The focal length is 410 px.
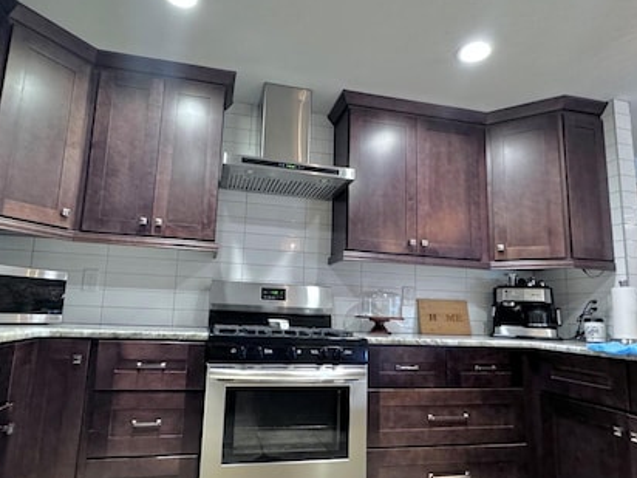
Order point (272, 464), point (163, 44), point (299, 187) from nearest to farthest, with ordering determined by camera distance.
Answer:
point (272, 464)
point (163, 44)
point (299, 187)

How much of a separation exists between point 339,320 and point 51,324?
1.62 meters

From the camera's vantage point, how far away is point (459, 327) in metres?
2.82

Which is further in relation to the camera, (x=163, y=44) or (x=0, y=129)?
(x=163, y=44)

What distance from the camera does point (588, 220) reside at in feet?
8.41

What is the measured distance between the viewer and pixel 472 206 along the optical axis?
2741 millimetres

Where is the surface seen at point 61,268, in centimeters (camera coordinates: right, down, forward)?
(-148, 17, 229)

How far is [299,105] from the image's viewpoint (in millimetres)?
2557

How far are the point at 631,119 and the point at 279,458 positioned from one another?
3107 millimetres

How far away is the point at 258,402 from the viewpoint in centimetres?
186

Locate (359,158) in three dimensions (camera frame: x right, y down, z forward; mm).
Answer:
(243, -493, 2598)

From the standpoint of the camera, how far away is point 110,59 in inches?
87.5

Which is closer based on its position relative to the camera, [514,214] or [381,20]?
[381,20]

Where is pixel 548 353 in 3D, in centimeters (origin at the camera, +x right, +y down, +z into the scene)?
(116, 59, 216)

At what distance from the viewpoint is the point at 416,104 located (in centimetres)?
273

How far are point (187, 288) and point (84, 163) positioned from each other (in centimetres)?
89

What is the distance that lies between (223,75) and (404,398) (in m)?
2.02

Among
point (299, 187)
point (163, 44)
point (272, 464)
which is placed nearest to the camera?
point (272, 464)

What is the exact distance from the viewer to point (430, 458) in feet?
6.74

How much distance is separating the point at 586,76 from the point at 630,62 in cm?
19

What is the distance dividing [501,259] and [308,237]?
1.23 m

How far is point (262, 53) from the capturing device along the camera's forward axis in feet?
7.31

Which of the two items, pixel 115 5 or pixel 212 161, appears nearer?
pixel 115 5
